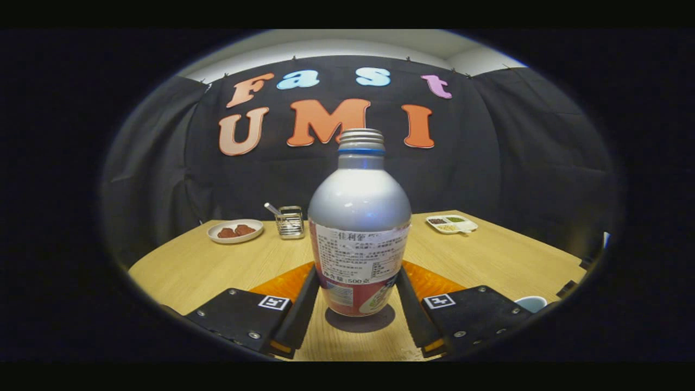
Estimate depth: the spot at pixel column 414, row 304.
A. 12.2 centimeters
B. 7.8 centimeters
B.
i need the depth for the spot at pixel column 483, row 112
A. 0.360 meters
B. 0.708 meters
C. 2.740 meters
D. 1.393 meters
B.
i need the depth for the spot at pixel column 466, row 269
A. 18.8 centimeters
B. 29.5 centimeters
B.
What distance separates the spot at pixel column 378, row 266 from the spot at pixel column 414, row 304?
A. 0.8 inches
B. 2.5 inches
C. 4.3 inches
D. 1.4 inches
D.
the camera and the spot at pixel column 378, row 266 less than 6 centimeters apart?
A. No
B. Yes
A.
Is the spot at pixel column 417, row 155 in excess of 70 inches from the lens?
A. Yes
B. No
B.
